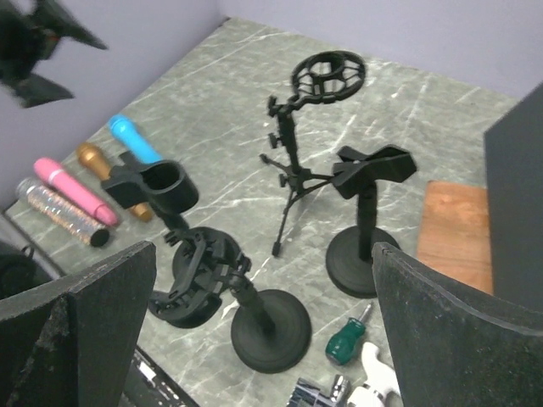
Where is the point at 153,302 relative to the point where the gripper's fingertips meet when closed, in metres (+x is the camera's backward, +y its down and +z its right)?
(-0.220, 0.081, -0.113)

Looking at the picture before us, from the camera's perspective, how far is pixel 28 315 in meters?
0.075

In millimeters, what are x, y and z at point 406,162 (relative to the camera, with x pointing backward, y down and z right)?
(-330, -37, 122)

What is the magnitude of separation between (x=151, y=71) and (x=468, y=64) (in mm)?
698

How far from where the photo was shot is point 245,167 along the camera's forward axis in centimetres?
66.9

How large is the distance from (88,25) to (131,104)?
172mm

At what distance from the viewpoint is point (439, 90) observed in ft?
2.252

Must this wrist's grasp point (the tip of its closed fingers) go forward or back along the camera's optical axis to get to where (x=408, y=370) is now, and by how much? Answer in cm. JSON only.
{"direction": "back", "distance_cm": 4.4}

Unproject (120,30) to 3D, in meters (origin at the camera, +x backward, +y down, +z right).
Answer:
(-0.788, -0.372, -0.324)

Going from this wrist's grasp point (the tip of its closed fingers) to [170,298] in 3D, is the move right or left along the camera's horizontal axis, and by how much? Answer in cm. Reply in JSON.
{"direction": "left", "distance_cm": 9.2}

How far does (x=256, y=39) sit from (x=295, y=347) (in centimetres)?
71.2

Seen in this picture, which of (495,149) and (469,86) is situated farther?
(469,86)

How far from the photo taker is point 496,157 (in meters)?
0.527

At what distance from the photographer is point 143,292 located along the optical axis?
0.446ft

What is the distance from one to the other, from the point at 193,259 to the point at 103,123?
24.88 inches

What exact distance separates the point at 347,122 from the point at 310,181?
0.488 ft

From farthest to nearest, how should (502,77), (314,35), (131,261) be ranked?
(314,35) > (502,77) > (131,261)

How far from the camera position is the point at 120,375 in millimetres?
117

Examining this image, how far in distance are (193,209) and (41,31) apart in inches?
12.89

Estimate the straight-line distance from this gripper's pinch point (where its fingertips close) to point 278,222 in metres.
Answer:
0.446

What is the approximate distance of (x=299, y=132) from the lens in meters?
0.694

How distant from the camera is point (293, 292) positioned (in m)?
0.528

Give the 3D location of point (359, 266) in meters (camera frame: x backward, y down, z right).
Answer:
(-0.512, 0.088, 0.122)

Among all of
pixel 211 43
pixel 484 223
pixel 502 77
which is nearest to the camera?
pixel 484 223

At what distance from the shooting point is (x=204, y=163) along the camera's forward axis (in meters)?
0.694

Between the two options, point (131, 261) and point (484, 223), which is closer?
point (131, 261)

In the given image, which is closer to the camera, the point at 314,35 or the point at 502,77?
the point at 502,77
